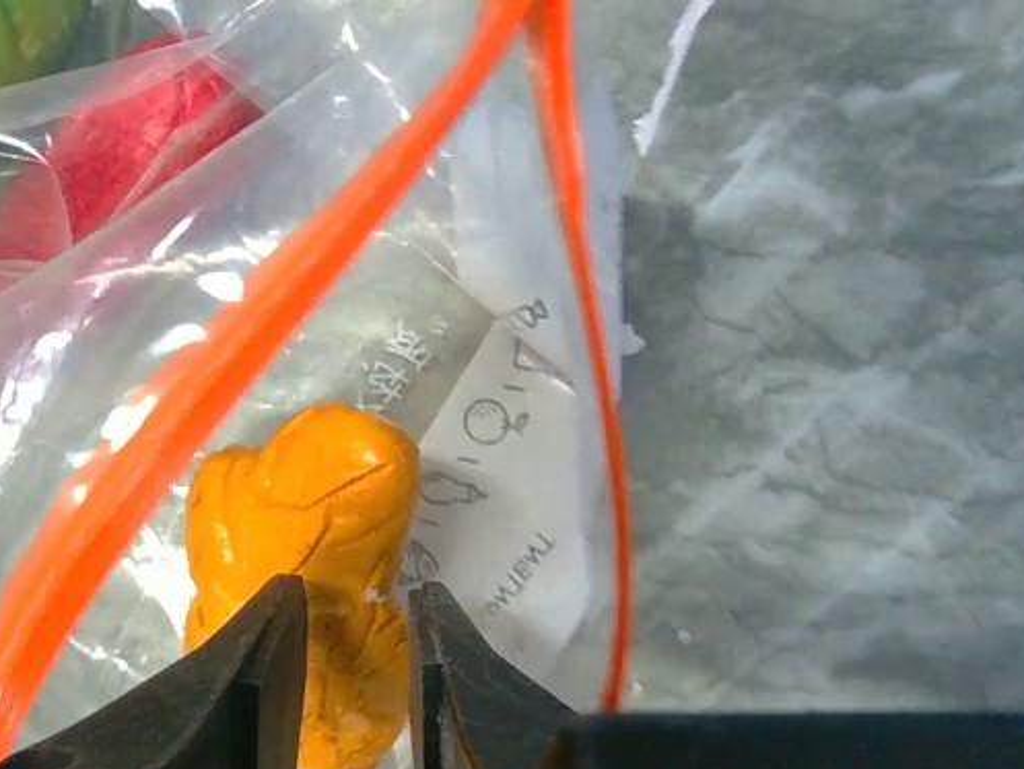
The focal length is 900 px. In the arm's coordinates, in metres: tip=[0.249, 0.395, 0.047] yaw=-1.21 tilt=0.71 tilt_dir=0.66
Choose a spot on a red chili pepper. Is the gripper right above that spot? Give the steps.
Red chili pepper: at (128, 143)
Where the gripper would land: (360, 599)
Error right in the image ≈ -0.041 m
Error up in the image ≈ 0.075 m
Image right, in the arm's axes = (cos(yaw), sin(yaw)) = (cos(-1.21), sin(-1.21)) = (0.353, -0.936)
Image up, in the arm's axes = (-sin(yaw), cos(yaw)) = (0.936, 0.353)
Move = error right × image right + error up × image up = -0.041 × (0.353, -0.936) + 0.075 × (0.936, 0.353) = (0.056, 0.065) m
Goal = tip + move = (0.249, 0.395) + (0.056, 0.065) = (0.305, 0.460) m
Distance to move = √(0.056² + 0.065²) = 0.086 m
Lined up (within 0.02 m)? 0.086 ≥ 0.02, so no
